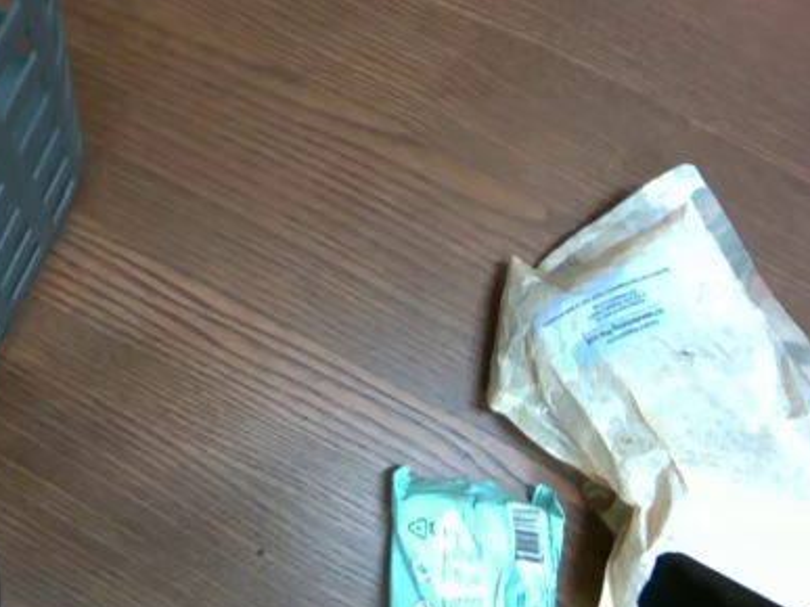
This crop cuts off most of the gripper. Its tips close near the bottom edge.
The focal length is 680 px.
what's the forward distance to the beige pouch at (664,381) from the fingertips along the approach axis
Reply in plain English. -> About 18.4 cm along the axis.
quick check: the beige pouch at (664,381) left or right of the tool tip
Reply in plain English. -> Right, as far as I can tell.
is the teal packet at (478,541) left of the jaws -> nope
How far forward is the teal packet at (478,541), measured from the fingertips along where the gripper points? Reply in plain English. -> Looks like 15.8 cm.
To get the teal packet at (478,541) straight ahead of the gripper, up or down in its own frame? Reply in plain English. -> Shift down.
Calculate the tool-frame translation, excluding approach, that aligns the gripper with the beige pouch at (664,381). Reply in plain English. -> It's 15.2 cm right and 7.1 cm down in the gripper's frame.
